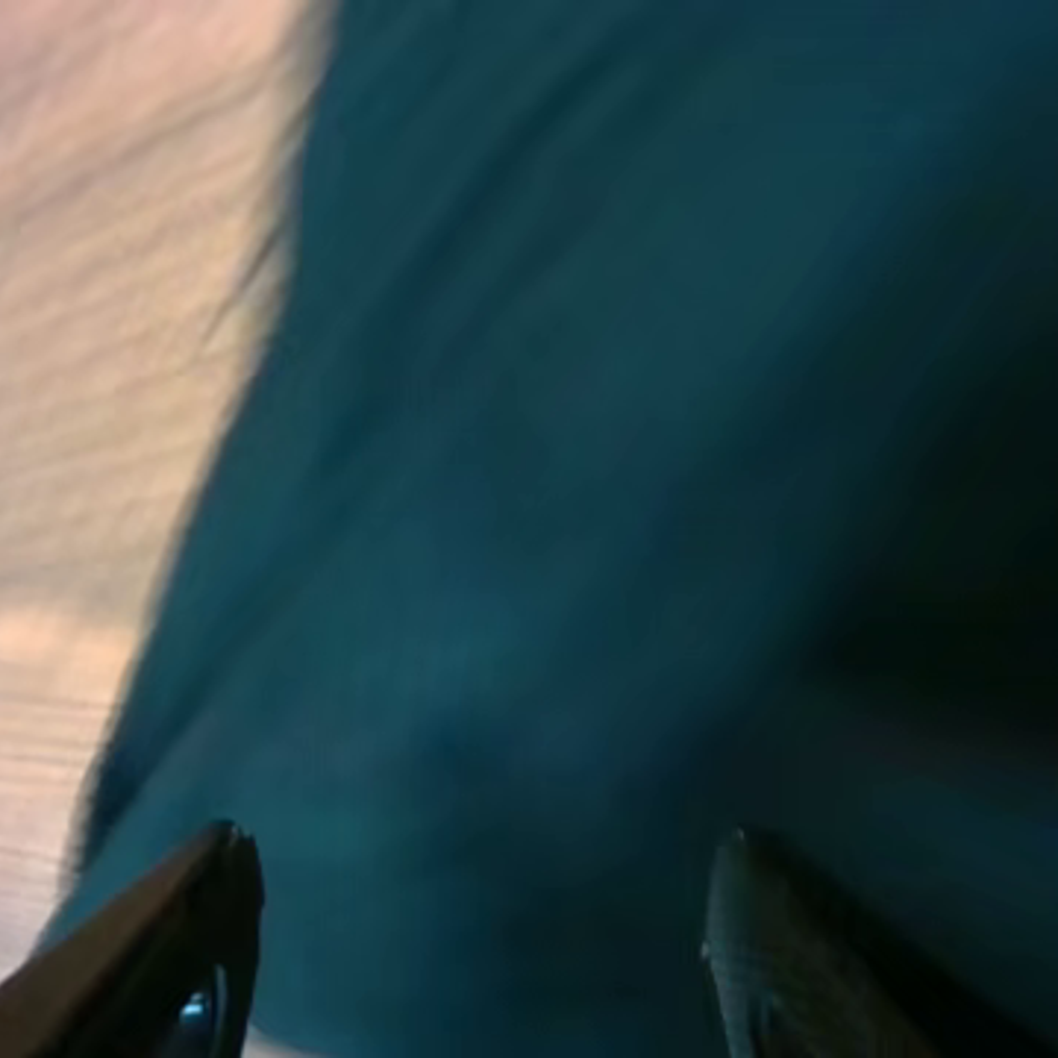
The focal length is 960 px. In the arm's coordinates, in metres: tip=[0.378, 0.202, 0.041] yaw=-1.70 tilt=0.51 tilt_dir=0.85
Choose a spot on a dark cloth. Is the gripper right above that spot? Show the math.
Dark cloth: at (821, 489)
Where the gripper would land: (624, 719)
Offset right in the picture ≈ 0.026 m
Offset up in the picture ≈ 0.035 m
Picture right, in the arm's axes = (cos(yaw), sin(yaw)) = (cos(-1.70), sin(-1.70)) = (-0.129, -0.992)
Picture up, in the arm's axes = (-sin(yaw), cos(yaw)) = (0.992, -0.129)
Move = offset right * picture right + offset up * picture up = 0.026 * (-0.129, -0.992) + 0.035 * (0.992, -0.129) = (0.031, -0.030) m
Target = tip + move = (0.378, 0.202) + (0.031, -0.030) = (0.409, 0.172) m
Distance to move = sqrt(0.031^2 + (-0.030)^2) = 0.043 m
Lined up (within 0.02 m)? 0.043 >= 0.02, so no
